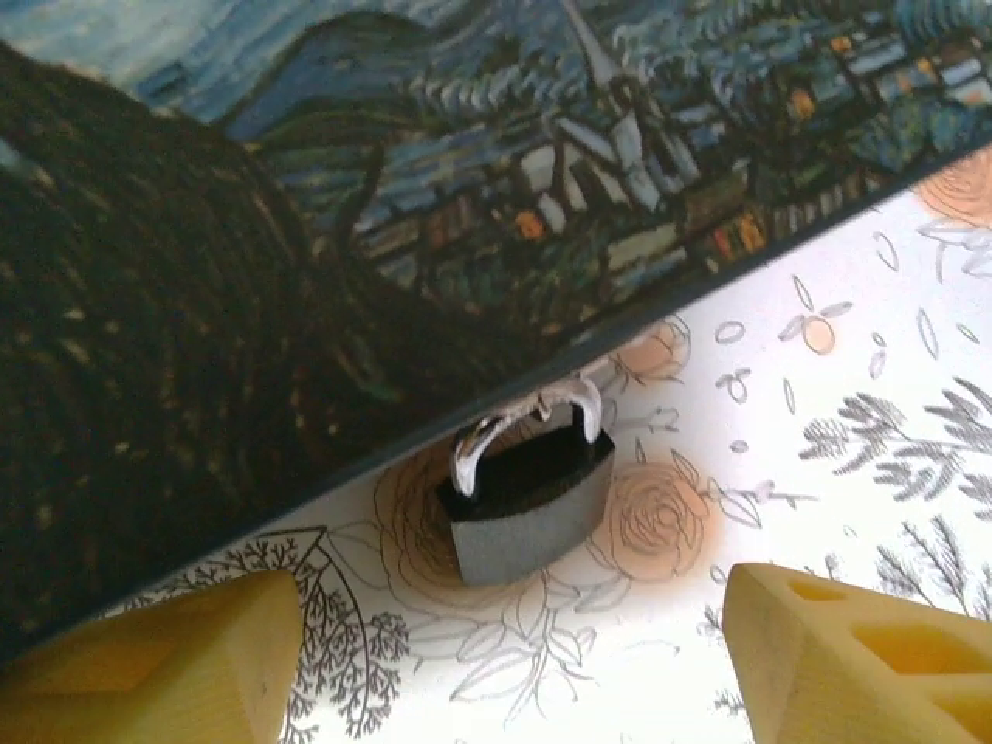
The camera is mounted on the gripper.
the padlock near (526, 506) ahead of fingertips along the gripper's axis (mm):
10
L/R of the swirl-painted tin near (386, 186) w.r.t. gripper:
left
